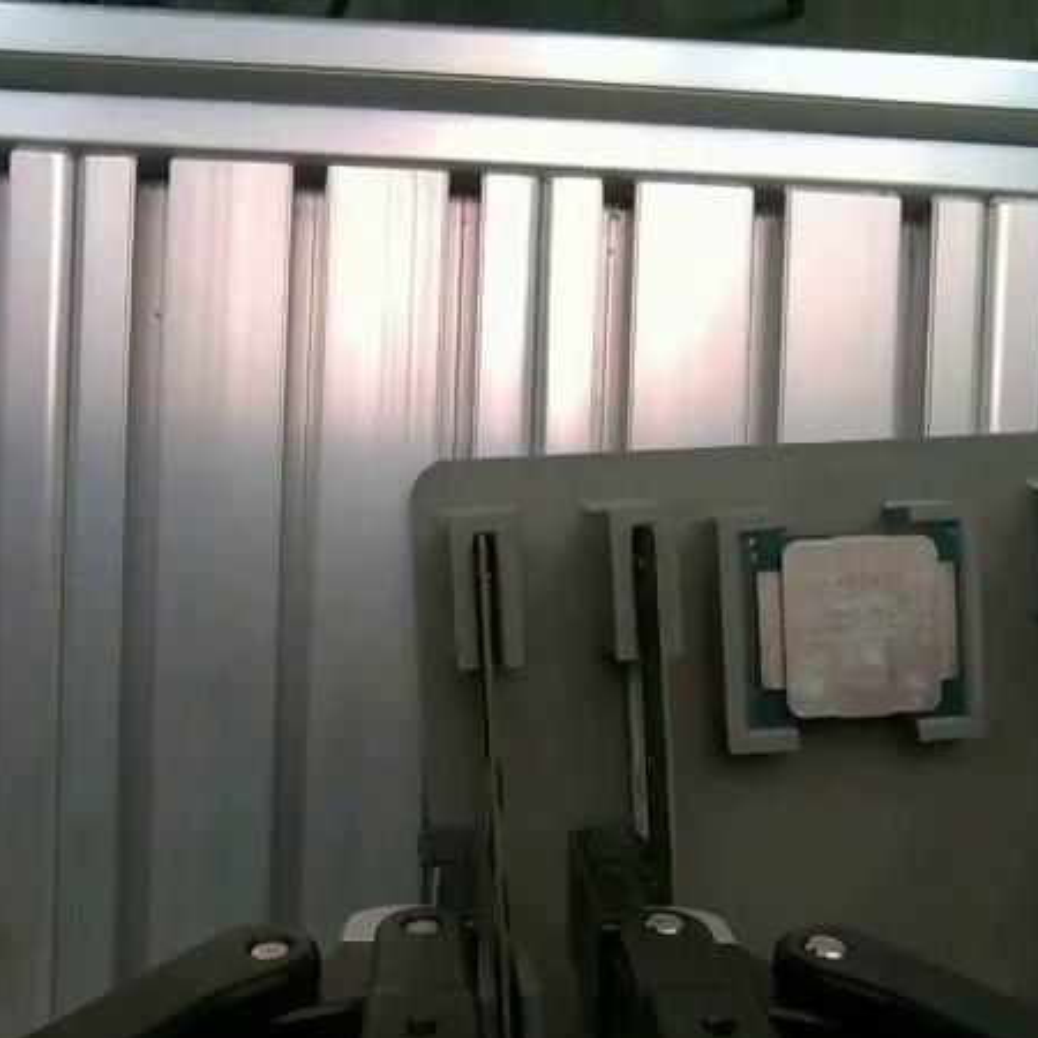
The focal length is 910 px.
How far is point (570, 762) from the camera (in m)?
0.227
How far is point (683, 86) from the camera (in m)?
0.236
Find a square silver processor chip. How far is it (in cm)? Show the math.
Location: (866, 598)
Edges: (864, 535), (870, 715)
Apparent span = √((870 - 864)² + (715 - 535)²) = 180 px
Physical span ≈ 4.3 cm
Depth = focal length · physical span / apparent span = 910 · 4.3 / 180 = 21.7 cm
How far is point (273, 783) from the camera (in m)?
0.233
